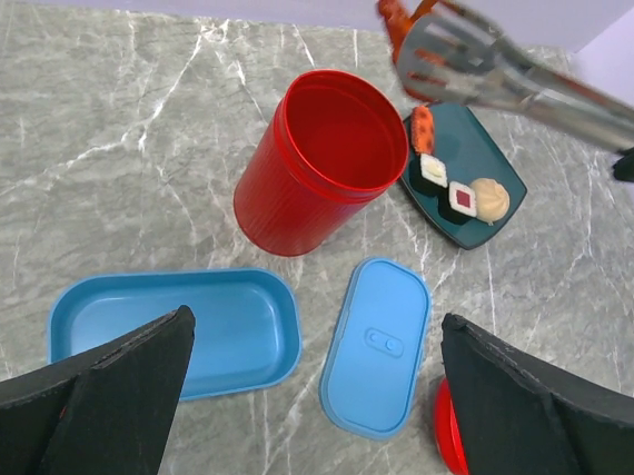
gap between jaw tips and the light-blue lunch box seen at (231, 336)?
26.2 centimetres, roughly.

